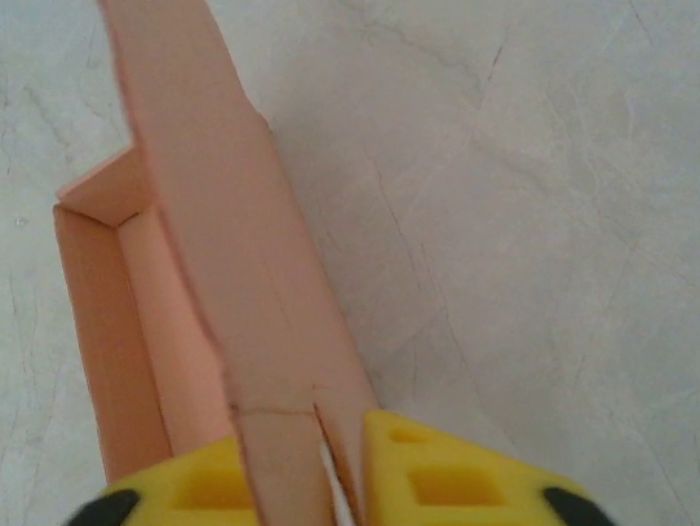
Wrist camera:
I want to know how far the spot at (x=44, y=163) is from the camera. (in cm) The depth is 30.1 centimeters.
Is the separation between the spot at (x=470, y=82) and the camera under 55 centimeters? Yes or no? Yes
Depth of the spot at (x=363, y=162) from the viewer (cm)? I'd say 24.0 centimeters.
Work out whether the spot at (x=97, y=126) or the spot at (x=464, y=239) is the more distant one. The spot at (x=97, y=126) is more distant.
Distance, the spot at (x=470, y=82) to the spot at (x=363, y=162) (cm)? I'd say 6.1 centimeters.
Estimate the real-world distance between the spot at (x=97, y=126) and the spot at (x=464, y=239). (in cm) They're about 22.5 centimeters apart.
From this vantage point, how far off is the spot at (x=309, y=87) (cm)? 25.7 centimeters.
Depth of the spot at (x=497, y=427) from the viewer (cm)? About 20.1 centimeters from the camera.
